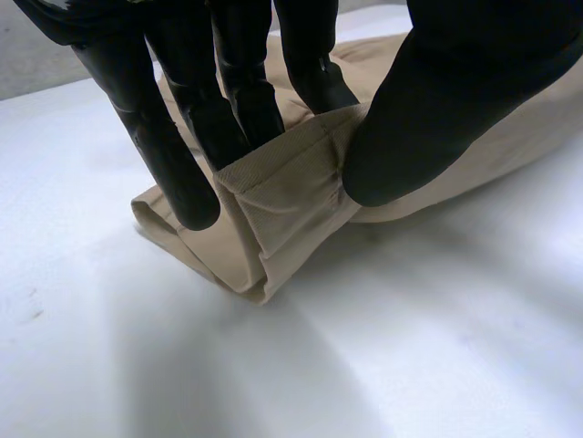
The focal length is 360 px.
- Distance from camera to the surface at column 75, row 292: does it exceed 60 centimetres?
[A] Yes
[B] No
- B
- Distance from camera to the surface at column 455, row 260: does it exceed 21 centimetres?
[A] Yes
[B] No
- A
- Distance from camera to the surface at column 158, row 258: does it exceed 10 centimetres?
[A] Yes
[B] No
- A
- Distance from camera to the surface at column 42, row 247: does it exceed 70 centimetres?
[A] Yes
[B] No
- B
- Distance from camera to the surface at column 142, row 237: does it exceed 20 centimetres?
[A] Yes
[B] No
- A
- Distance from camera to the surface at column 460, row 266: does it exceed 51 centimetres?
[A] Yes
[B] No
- B
